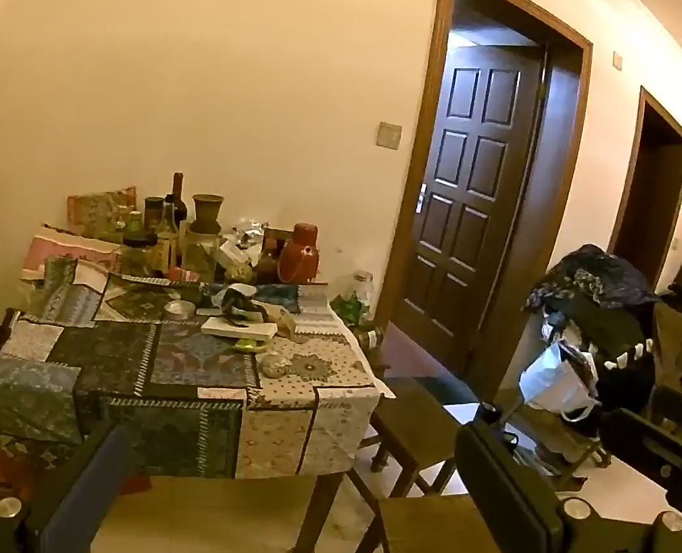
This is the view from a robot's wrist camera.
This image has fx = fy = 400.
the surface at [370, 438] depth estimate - 132.2 cm
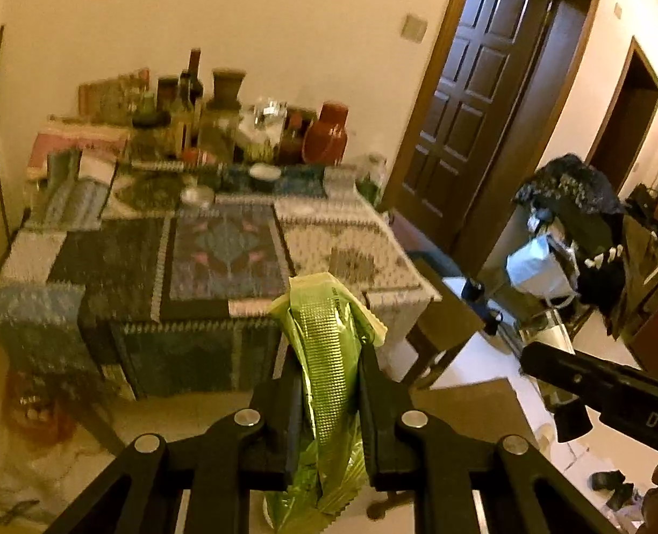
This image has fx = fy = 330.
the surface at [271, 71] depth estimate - 85.4 cm
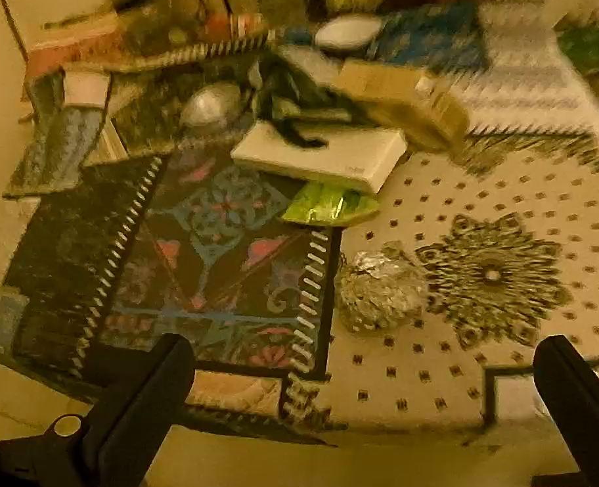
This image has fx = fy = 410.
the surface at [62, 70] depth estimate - 51.6 cm
